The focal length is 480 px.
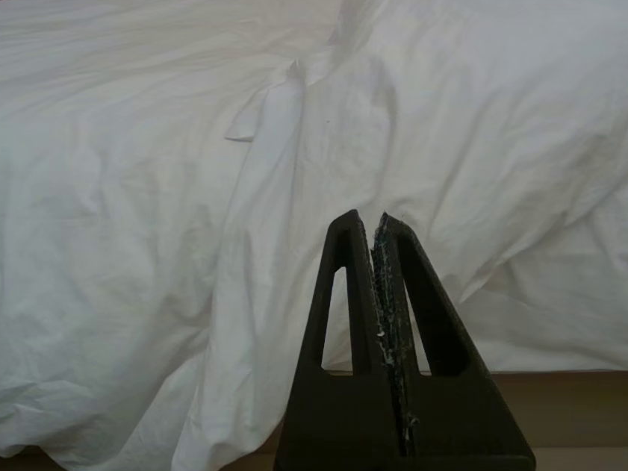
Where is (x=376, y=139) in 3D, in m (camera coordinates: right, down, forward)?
(0.054, -0.083, 0.412)

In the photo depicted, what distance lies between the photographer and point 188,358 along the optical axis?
49.4 cm

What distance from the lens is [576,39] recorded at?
413 millimetres

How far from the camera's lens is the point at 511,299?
0.505m

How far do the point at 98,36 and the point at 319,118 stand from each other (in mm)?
551

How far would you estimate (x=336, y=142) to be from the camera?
0.425 meters

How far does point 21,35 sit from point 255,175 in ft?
1.966

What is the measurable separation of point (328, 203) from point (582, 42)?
0.868 ft

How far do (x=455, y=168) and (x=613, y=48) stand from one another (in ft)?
0.592

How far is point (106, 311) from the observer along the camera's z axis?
469 mm

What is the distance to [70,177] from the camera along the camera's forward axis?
1.617 feet

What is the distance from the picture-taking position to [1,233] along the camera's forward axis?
0.481 metres

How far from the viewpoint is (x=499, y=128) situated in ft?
1.303

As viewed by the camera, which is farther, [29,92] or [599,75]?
[29,92]

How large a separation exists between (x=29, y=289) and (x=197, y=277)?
161 mm

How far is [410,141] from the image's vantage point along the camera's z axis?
399mm

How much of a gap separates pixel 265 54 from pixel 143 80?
0.602 feet

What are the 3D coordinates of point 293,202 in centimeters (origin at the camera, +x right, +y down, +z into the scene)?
(-1.8, -2.9, 42.9)

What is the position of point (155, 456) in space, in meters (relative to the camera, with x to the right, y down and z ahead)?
(-0.166, 0.232, 0.504)
